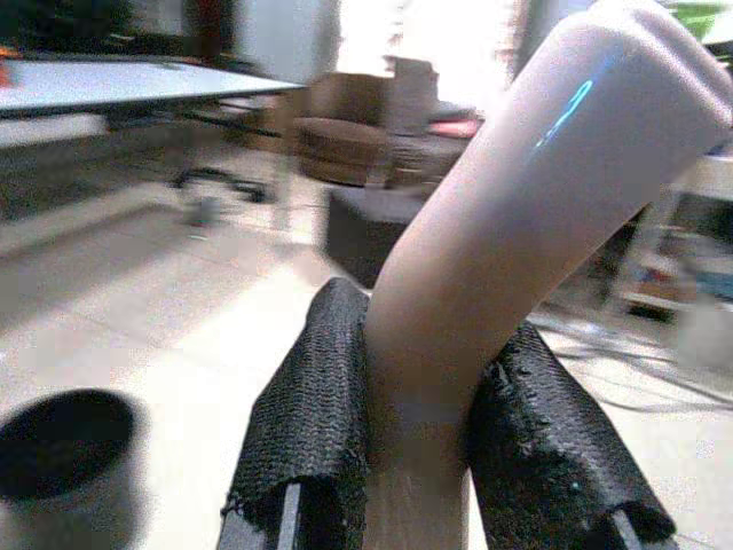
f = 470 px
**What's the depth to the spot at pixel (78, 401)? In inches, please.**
32.3

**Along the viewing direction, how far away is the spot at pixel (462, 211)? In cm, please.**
6.4

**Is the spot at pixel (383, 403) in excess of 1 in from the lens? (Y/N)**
Y

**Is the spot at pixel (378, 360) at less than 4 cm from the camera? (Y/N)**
N

